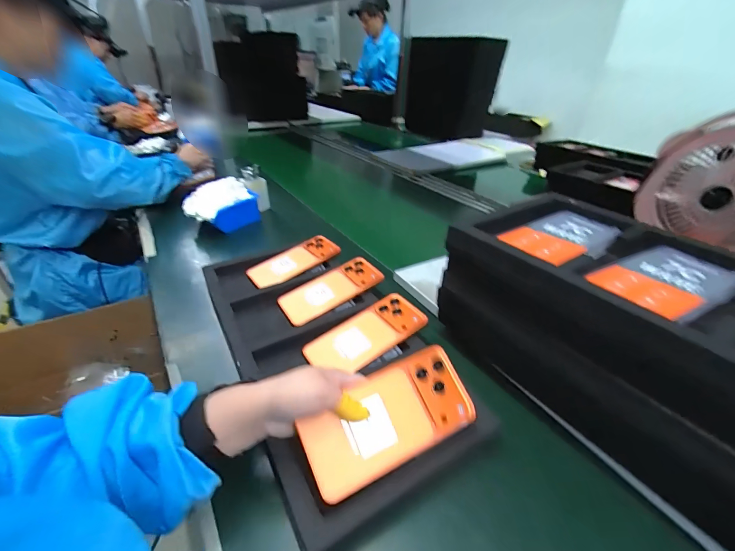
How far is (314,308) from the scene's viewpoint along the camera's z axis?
0.52m

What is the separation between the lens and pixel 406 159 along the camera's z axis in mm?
1425

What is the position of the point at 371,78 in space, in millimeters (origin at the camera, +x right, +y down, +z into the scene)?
(24, -1361, 2344)

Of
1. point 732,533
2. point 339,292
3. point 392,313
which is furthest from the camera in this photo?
point 339,292

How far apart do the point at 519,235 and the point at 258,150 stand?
157.5cm

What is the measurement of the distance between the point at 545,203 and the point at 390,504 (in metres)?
0.41

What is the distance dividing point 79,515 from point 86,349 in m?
0.92

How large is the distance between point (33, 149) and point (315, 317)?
714mm

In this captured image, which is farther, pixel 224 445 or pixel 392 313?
pixel 392 313

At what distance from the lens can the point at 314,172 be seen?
1.57 meters

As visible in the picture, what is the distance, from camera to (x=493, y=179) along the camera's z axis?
1361 mm

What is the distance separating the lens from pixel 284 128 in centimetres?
176.9

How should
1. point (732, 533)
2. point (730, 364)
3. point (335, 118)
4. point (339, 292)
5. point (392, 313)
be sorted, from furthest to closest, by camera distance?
point (335, 118) > point (339, 292) > point (392, 313) > point (732, 533) > point (730, 364)

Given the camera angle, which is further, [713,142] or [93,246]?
[93,246]

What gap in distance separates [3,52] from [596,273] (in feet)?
3.98

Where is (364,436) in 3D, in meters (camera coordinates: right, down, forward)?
(-0.003, 0.144, 0.303)

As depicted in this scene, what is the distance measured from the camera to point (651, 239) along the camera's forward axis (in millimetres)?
394

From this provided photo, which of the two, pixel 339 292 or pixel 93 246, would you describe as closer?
pixel 339 292

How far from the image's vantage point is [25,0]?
686 mm

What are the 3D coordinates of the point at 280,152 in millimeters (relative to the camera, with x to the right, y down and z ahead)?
(-423, -593, 1635)

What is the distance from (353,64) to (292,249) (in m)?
2.38

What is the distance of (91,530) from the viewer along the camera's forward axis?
18.0 centimetres

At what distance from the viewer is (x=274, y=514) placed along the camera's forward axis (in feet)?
1.09
